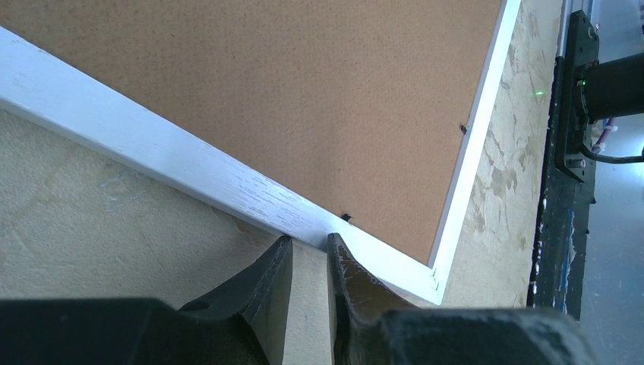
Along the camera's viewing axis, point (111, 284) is 4.8 in out.
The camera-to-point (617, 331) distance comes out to 18.1 in.
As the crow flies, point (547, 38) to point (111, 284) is 17.8 in.
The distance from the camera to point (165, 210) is 5.3 in.
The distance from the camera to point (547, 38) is 14.1 in.
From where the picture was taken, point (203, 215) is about 5.6 in away.
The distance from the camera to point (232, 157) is 5.7 in.
